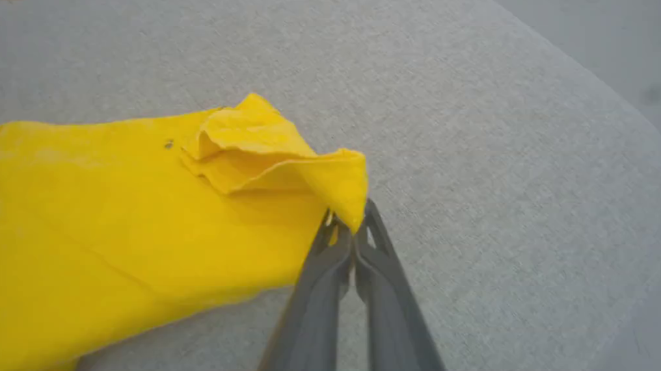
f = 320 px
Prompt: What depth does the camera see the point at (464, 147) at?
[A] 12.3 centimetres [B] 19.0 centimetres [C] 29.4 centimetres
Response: [B] 19.0 centimetres

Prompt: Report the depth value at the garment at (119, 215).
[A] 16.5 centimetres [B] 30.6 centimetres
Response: [A] 16.5 centimetres

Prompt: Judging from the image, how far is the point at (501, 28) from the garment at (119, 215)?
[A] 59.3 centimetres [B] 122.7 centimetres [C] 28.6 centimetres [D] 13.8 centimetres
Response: [C] 28.6 centimetres

